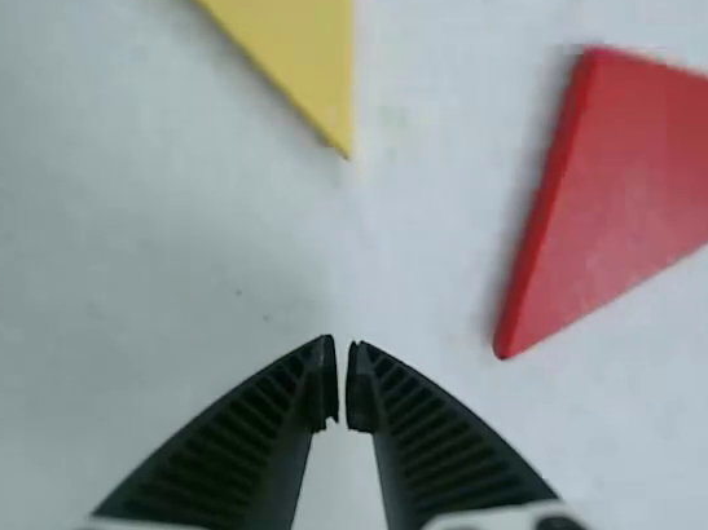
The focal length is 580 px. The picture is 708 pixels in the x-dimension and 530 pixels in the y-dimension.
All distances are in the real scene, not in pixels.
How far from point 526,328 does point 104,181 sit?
10.1 cm

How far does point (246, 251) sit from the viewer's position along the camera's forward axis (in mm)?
135

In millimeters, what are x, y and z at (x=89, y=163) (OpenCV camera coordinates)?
(-57, -22, 129)

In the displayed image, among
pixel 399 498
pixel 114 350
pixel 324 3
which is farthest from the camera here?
pixel 114 350

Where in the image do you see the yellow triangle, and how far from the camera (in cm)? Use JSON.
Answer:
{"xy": [285, 27], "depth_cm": 11.8}

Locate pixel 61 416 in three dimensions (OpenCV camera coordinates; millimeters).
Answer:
(-69, 36, 141)

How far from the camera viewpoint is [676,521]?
0.160 metres

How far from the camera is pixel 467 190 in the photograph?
5.30 inches

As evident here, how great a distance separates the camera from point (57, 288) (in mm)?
134

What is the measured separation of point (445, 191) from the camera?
0.441ft

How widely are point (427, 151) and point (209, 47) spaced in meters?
0.052

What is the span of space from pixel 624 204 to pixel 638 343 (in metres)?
0.038

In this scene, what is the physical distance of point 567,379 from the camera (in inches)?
5.80

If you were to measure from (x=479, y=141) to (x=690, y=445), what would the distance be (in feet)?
0.331

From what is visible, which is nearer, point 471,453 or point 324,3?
point 471,453

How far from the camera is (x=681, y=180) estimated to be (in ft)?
0.429

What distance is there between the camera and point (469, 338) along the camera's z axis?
0.143 metres

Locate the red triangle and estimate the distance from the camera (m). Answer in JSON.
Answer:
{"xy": [628, 194], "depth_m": 0.131}

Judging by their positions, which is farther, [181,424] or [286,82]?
[181,424]
